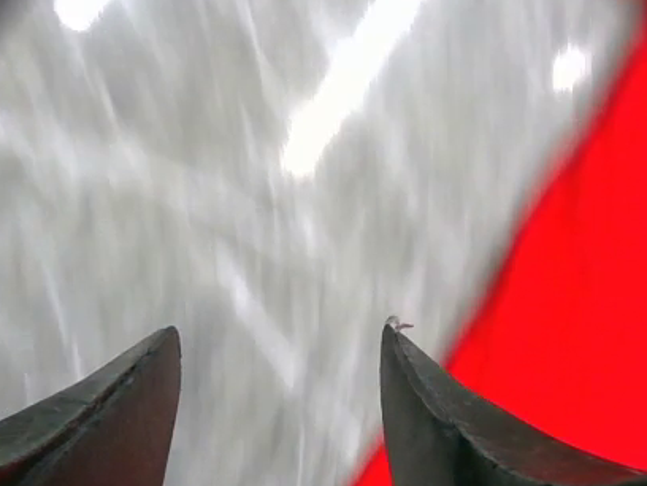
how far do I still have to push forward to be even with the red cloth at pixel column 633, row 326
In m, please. 0.079 meters
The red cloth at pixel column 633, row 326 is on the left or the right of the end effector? right
